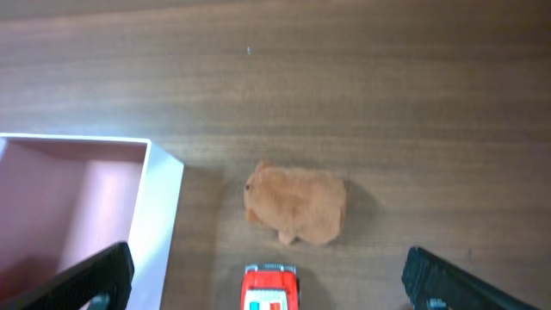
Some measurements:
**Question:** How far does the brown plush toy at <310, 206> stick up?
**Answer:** I'd say 0.086m.

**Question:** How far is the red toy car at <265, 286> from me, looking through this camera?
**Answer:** 0.270m.

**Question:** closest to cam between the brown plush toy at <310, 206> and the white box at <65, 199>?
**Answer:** The brown plush toy, it seems.

